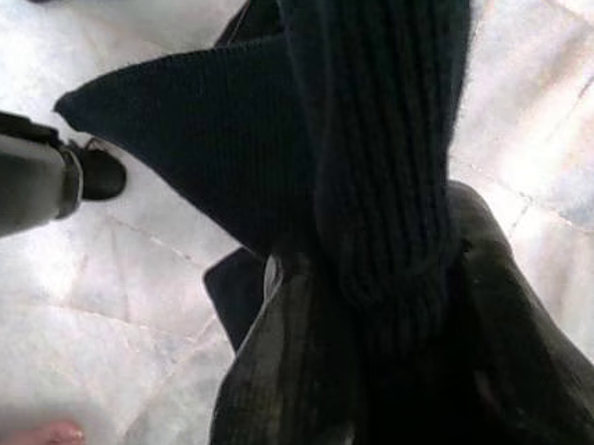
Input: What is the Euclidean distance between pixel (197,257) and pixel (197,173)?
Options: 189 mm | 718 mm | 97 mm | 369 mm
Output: 718 mm
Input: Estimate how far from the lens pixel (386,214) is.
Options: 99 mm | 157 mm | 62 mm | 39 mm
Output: 62 mm
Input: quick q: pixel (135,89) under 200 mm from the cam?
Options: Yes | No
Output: Yes
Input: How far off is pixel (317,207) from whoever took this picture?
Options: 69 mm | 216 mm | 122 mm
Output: 69 mm
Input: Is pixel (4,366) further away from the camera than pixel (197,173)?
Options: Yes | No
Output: Yes
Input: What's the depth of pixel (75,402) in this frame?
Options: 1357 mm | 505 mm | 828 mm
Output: 828 mm
